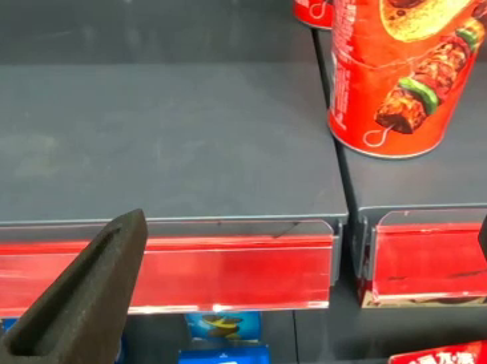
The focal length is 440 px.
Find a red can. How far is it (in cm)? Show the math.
Pixel: (402, 67)
Opposite edges: (333, 79), (467, 79)
Apparent size = 467 - 333 = 134 px
Real size ≈ 6.4 cm
Distance = focal length × real size / apparent size = 440 × 6.4 / 134 = 21.0 cm
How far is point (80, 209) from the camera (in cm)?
20.8
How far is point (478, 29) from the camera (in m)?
0.187
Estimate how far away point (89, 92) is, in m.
0.263
